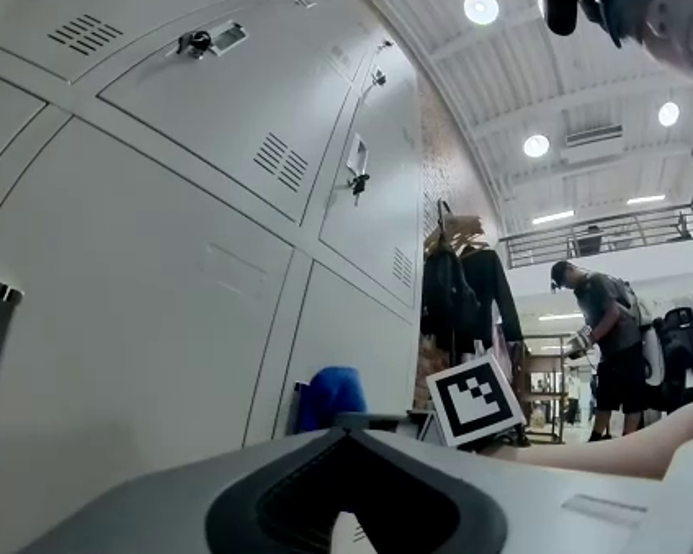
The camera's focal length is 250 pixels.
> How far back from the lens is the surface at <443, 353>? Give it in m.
I'd say 1.642 m.
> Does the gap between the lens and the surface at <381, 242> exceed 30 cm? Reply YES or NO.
YES
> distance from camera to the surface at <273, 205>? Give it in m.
Roughly 0.278 m.
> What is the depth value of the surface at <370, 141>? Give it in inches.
I'd say 19.6 in.
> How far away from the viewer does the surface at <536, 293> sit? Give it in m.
Roughly 4.304 m.
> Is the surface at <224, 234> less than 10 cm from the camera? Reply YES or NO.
NO
